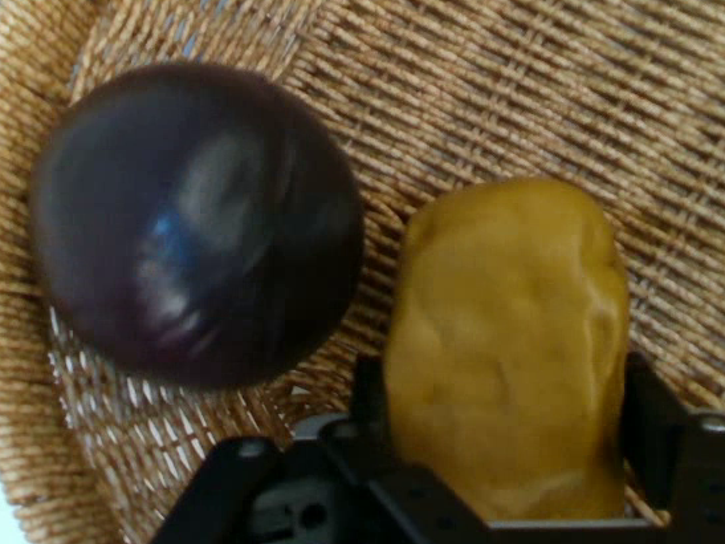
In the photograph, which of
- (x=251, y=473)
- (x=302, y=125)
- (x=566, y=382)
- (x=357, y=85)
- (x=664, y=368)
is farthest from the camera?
(x=357, y=85)

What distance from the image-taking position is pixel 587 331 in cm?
16.3

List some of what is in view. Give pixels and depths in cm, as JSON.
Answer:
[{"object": "dark purple ball", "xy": [196, 223], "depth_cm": 16.7}]

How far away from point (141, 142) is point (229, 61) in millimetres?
75

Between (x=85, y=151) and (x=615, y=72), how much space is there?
0.458 feet

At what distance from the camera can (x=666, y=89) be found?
8.57 inches

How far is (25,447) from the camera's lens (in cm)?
18.3

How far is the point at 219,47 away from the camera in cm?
23.2

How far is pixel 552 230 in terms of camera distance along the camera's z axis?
0.556 feet

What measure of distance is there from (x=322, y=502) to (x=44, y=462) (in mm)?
85

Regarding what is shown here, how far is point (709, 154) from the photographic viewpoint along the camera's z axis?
0.21 meters

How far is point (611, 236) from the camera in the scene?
0.18 meters

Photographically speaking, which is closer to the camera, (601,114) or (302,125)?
(302,125)

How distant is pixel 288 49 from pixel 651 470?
156 millimetres

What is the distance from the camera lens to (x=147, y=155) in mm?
168

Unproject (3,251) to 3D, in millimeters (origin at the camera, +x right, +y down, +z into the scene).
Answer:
(-85, -5, 189)

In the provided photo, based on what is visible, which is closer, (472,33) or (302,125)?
(302,125)

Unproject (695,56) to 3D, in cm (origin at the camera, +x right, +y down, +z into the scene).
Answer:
(8.9, -5.8, 21.6)
